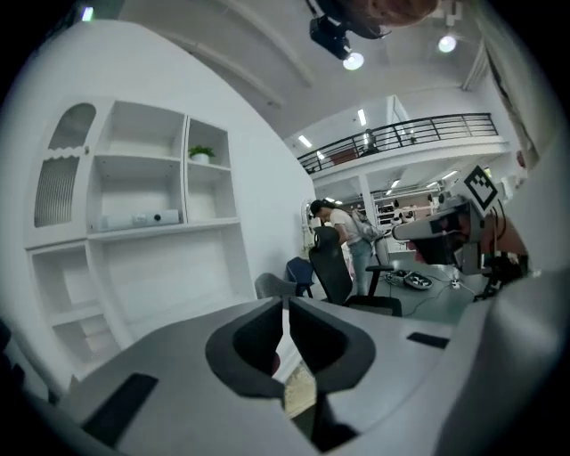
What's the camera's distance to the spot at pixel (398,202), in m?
About 3.5 m.
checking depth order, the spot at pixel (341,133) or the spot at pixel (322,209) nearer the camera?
The nearer one is the spot at pixel (322,209).
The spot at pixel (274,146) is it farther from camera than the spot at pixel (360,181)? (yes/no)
no
